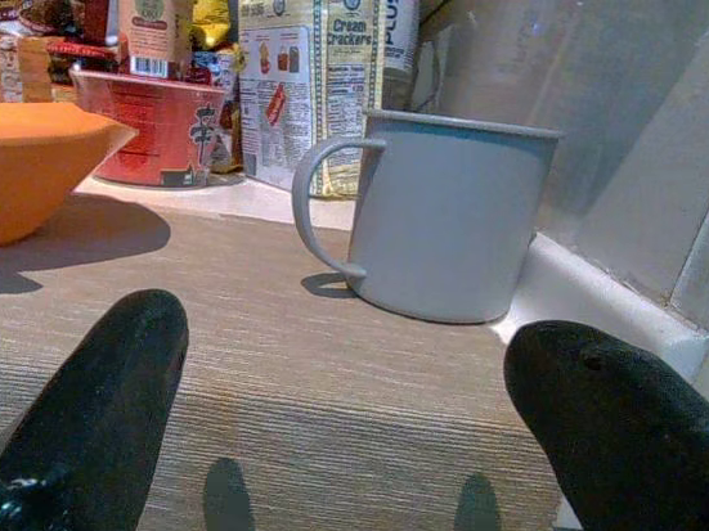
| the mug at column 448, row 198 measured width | 4 inches |
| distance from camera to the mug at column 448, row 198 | 8 inches |
